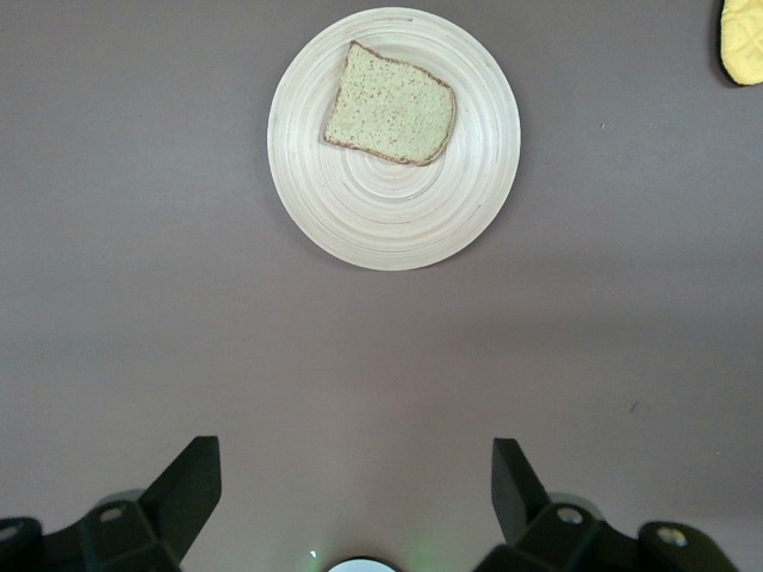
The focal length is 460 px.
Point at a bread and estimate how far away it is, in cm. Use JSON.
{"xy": [394, 112], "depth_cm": 55.3}
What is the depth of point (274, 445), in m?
0.670
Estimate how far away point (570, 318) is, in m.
0.615
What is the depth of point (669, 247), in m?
0.592
